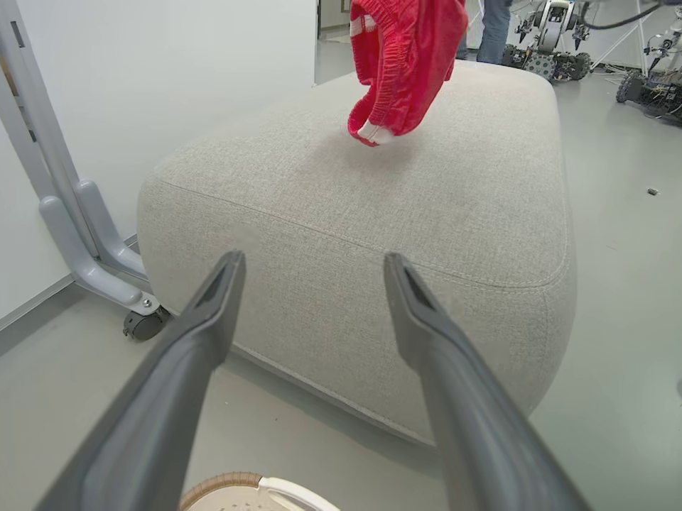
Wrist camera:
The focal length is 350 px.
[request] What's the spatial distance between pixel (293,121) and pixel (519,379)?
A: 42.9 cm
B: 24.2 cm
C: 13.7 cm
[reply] A
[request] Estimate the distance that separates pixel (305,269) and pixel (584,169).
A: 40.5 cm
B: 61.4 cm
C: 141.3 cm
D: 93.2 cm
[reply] C
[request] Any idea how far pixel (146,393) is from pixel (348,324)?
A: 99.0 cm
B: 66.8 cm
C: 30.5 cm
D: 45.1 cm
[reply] C
